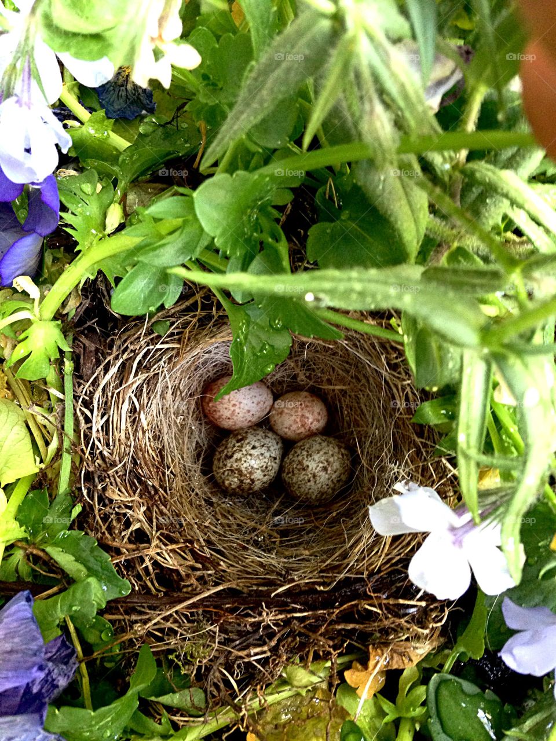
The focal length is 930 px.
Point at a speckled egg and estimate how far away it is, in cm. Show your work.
Pixel: (248, 460)
Edge pixels: (219, 484), (278, 436)
Apparent size = sqrt((278 - 219)^2 + (484 - 436)^2) = 76 px
True size ≈ 2.0 cm
Distance = focal length * true size / apparent size = 930 * 2.0 / 76 = 24.5 cm
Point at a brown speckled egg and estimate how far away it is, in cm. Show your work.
Pixel: (236, 404)
Edge pixels: (202, 405), (271, 403)
Apparent size = sqrt((271 - 202)^2 + (405 - 403)^2) = 69 px
True size ≈ 1.9 cm
Distance = focal length * true size / apparent size = 930 * 1.9 / 69 = 25.6 cm
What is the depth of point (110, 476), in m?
0.21
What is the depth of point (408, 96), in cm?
10.5
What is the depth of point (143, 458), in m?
0.22
